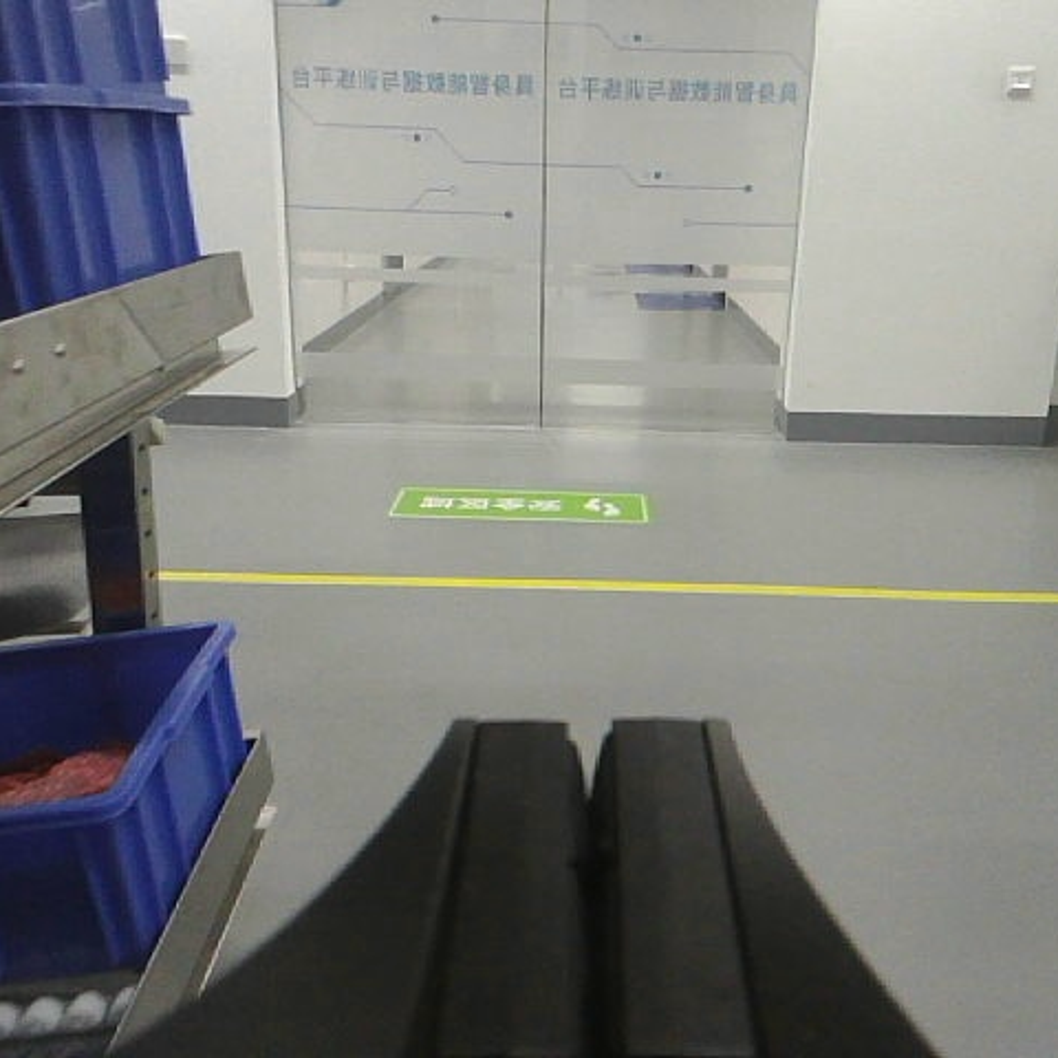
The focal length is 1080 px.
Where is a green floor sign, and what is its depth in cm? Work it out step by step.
Location: (503, 505)
Edge pixels: (395, 502), (647, 508)
Apparent size = √((647 - 395)² + (508 - 502)²) = 252 px
Real size ≈ 74.6 cm
Distance from the camera = focal length × real size / apparent size = 1080 × 74.6 / 252 = 319.7 cm
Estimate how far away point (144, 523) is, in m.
1.224
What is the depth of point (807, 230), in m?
3.818
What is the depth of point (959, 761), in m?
1.915
